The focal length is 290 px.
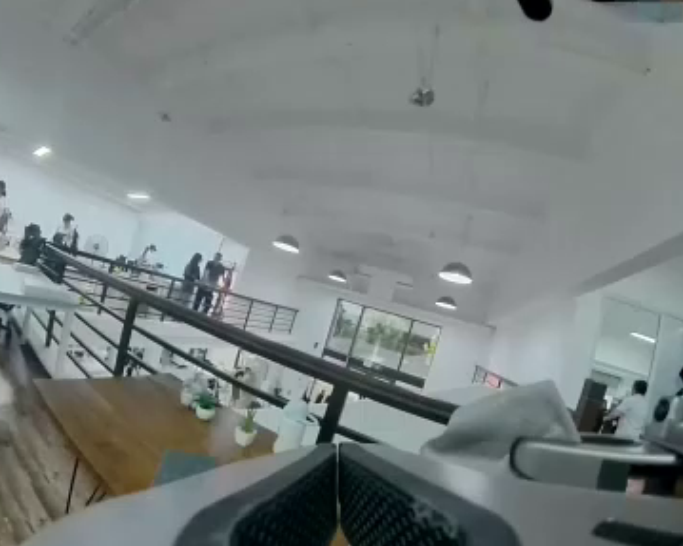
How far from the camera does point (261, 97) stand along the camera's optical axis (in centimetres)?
316.5

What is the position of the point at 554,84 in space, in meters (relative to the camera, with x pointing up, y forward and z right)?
(1.655, 1.949, 1.801)

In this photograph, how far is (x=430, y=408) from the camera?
82.1cm

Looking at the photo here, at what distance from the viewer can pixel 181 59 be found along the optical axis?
266.6 centimetres

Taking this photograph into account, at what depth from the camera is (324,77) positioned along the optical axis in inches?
106.87

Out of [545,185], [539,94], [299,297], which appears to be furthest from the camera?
[299,297]

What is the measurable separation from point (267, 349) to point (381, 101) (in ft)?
9.341

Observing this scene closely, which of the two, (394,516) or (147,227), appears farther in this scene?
(147,227)

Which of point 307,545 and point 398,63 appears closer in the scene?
point 307,545

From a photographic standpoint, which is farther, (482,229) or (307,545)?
(482,229)

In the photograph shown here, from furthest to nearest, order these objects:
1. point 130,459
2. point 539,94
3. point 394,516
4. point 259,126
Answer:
point 259,126 → point 539,94 → point 130,459 → point 394,516

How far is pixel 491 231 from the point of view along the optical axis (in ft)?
14.013

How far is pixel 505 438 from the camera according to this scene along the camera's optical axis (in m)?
0.163

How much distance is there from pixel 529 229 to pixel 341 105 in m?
3.139

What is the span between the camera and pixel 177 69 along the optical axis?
279.8 cm

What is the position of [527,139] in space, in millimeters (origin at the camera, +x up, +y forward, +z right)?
(1426, 2619, 1925)

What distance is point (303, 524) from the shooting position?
7.3 centimetres

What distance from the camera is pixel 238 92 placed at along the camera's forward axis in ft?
10.182

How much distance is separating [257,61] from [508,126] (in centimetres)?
263.5

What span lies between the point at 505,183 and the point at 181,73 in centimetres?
413.2

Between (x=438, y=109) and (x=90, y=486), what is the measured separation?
11.447 feet

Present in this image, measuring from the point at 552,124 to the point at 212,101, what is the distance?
3.859m

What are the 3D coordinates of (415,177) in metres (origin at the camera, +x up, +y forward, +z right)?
(1.310, 3.833, 1.007)
